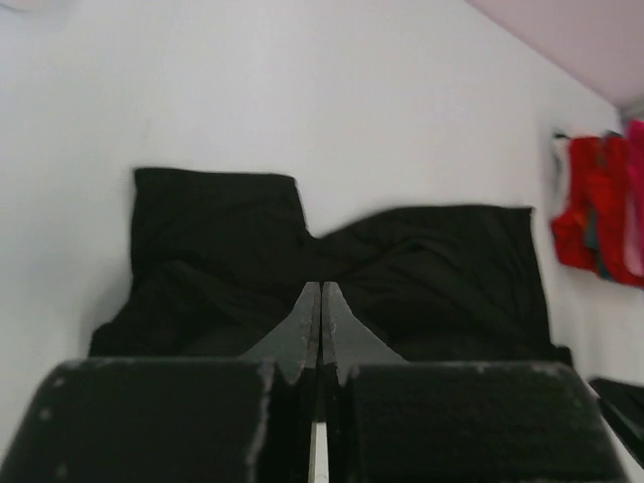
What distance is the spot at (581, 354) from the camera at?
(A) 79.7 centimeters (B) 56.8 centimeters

(B) 56.8 centimeters

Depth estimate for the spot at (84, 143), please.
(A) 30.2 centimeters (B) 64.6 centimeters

(A) 30.2 centimeters

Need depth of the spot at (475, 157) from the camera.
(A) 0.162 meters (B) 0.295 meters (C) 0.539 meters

(C) 0.539 meters

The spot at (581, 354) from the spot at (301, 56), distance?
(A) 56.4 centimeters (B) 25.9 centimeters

(A) 56.4 centimeters

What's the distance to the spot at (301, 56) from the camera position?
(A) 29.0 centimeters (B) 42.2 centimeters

(B) 42.2 centimeters

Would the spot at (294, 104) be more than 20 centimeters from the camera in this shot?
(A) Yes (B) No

(A) Yes

